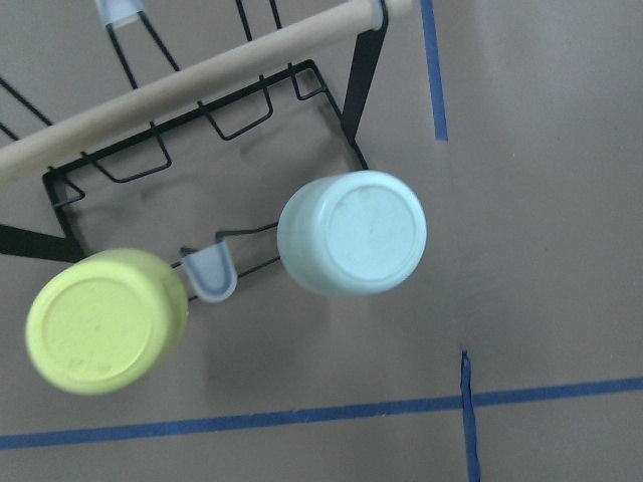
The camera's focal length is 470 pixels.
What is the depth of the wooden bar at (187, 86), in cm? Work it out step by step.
Actual size ≈ 1.3 cm
Opposite edges: (181, 71), (193, 101)
Size in pixels = √((193 - 181)² + (101 - 71)²) = 32 px
Depth = focal length × actual size / size in pixels = 470 × 1.3 / 32 = 19.1 cm
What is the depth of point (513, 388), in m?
0.368
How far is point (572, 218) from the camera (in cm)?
38.4
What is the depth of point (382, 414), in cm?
36.1
